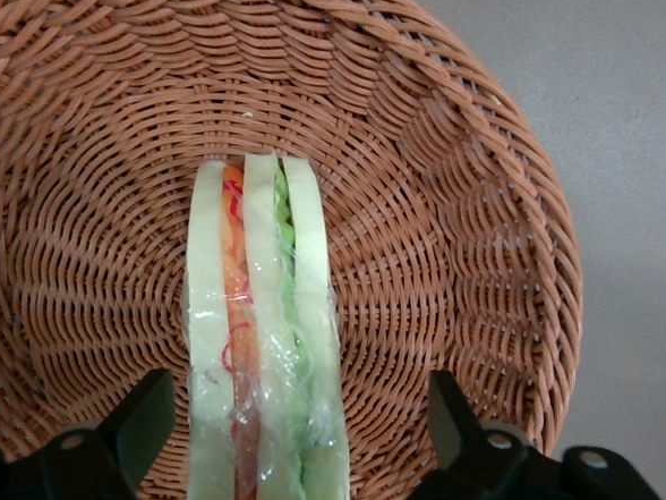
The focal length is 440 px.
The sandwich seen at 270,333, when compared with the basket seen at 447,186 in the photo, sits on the left.
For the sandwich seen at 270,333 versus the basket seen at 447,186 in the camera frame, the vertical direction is down.
